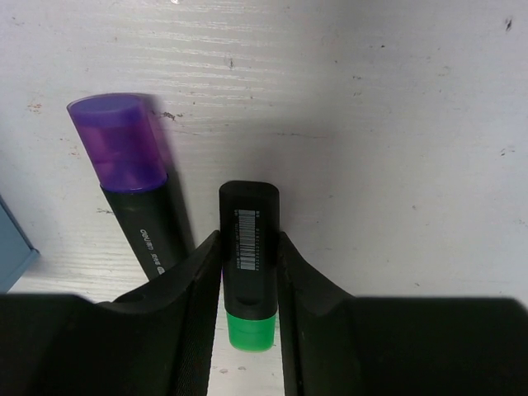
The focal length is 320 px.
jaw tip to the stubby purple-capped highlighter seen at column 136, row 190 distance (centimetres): 5.5
